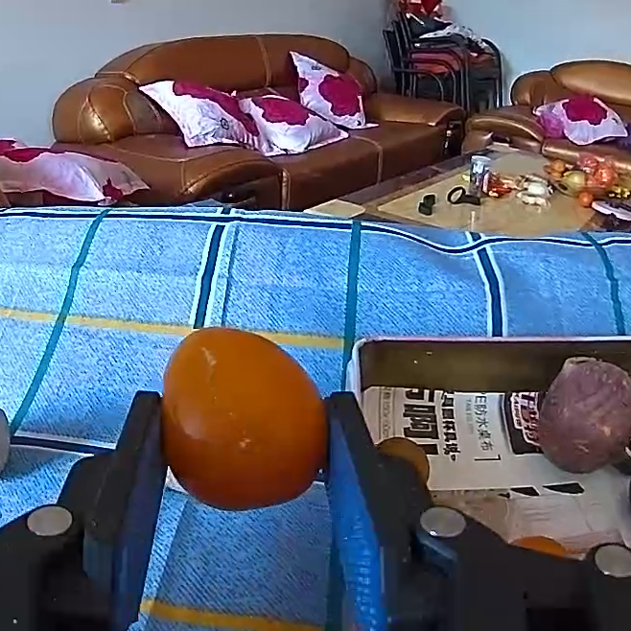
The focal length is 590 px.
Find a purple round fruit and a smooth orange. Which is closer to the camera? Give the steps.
Purple round fruit: at (592, 407), depth: about 20.1 cm
Smooth orange: at (245, 424), depth: about 10.4 cm
Depths: 10.4 < 20.1
Closer: smooth orange
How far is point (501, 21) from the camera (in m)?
3.70
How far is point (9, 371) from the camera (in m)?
0.30
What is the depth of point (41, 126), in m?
2.47
